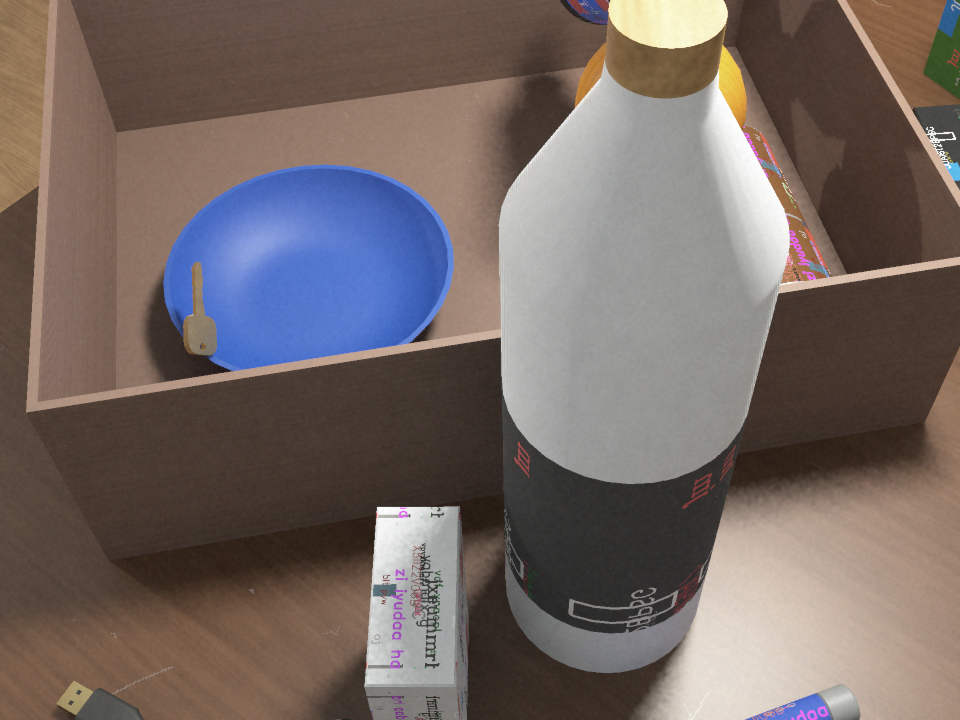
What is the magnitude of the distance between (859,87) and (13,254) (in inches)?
18.35

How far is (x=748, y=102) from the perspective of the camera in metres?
0.748

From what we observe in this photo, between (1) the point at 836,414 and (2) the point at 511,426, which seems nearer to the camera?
(2) the point at 511,426

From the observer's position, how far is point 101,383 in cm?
59.5

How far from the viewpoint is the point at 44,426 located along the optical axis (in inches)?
19.04

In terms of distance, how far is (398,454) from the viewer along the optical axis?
544mm

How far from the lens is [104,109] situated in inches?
28.30

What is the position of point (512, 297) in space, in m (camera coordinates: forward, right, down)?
(0.372, 0.010, -0.019)

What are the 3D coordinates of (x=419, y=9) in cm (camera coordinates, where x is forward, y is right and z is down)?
(71.6, -3.5, -20.5)

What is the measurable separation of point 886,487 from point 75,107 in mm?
451

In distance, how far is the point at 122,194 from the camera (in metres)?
0.713

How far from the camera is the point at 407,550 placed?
0.457m

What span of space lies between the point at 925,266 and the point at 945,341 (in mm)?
59

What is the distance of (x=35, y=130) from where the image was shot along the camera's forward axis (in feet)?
5.842

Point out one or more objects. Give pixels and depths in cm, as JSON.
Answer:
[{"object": "bowl", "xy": [311, 266], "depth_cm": 67.0}, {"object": "plug", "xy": [95, 704], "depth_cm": 51.9}]

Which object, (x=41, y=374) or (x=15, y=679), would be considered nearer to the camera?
(x=41, y=374)

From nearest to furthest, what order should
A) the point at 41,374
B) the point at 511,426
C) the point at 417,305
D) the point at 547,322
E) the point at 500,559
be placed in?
the point at 547,322 < the point at 511,426 < the point at 41,374 < the point at 500,559 < the point at 417,305

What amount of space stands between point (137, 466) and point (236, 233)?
0.193 metres
